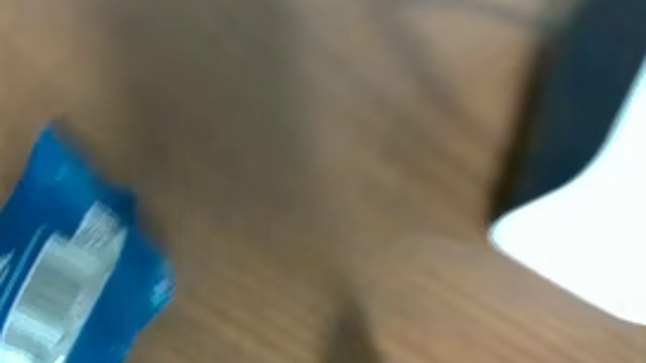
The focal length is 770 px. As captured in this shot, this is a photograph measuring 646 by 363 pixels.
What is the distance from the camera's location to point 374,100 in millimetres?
281

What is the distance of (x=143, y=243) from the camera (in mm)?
224

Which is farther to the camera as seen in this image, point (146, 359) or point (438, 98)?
point (438, 98)

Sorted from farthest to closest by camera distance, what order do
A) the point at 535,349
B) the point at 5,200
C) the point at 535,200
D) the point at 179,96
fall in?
the point at 535,349 → the point at 535,200 → the point at 179,96 → the point at 5,200

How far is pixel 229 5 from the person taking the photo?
0.846 feet

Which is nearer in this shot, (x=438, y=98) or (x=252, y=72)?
(x=252, y=72)

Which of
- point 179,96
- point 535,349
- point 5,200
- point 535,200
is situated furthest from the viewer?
point 535,349

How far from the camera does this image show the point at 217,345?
23.0 centimetres

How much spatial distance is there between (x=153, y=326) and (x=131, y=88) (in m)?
0.07

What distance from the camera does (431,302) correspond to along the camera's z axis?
0.902 ft

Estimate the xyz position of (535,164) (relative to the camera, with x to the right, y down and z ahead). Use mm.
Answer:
(71, -6, 282)

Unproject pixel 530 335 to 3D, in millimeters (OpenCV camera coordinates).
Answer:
(73, 56, 295)

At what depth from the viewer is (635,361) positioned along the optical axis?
320mm

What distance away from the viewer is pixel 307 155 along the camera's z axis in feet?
0.86

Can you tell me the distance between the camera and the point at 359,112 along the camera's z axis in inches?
10.89

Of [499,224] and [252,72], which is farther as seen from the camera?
[499,224]

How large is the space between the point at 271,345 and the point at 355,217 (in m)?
0.05

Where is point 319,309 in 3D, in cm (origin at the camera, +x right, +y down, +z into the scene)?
(-0.2, 4.1, 25.1)

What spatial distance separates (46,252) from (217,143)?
66 millimetres

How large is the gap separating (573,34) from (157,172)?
17.9 centimetres

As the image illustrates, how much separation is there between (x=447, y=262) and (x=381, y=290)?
0.03 metres

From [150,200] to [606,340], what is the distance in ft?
0.61

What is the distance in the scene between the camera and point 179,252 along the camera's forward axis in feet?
0.75
